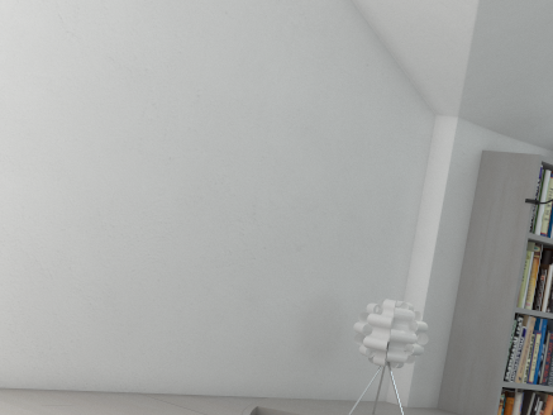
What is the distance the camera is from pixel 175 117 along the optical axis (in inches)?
173

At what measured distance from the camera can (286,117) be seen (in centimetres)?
487

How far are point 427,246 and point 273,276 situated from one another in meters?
1.04

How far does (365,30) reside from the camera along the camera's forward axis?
520 cm

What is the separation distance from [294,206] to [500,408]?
1613 mm

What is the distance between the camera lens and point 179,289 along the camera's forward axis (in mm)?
4507

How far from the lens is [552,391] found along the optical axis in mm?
5787

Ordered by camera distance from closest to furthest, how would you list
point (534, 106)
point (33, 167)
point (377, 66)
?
point (33, 167)
point (377, 66)
point (534, 106)

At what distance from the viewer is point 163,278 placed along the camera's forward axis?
4.44 m

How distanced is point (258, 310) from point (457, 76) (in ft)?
4.83

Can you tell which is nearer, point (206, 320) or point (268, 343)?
point (206, 320)

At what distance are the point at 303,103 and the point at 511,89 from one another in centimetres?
118

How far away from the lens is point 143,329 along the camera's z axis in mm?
4389

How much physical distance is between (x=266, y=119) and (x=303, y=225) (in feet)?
1.77

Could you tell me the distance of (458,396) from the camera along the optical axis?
18.6ft

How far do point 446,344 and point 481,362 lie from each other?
0.74ft

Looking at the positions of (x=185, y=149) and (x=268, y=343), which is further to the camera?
(x=268, y=343)

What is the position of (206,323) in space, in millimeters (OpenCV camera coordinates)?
(-285, 478, 4639)

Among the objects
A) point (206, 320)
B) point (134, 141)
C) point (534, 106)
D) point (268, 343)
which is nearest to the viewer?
point (134, 141)

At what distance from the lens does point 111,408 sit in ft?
12.8

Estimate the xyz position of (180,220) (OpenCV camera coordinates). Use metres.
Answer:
(-0.38, 0.05, 4.48)

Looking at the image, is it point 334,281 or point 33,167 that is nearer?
point 33,167

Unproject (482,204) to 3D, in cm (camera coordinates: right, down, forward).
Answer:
(107, -2, 575)
